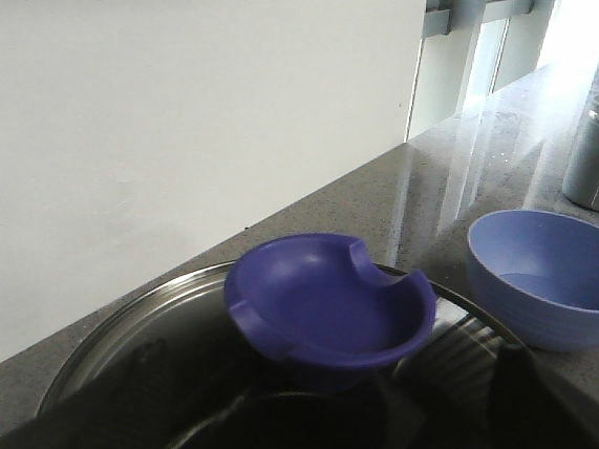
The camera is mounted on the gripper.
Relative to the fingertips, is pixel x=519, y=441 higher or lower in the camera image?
lower

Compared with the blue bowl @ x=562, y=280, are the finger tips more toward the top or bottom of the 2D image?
bottom

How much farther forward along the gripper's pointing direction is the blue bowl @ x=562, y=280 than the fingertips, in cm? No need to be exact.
34cm

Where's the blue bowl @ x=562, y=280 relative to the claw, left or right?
right

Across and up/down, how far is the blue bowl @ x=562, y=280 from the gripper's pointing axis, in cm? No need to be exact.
right 21cm; down 14cm

